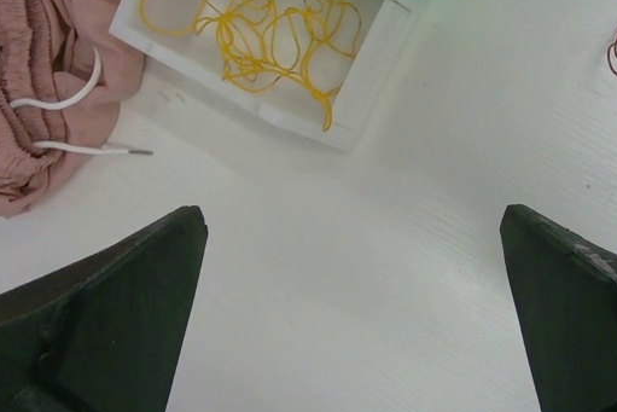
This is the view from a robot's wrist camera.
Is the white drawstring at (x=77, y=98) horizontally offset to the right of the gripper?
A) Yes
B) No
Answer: B
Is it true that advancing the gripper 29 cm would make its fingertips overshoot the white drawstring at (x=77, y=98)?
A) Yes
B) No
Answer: A
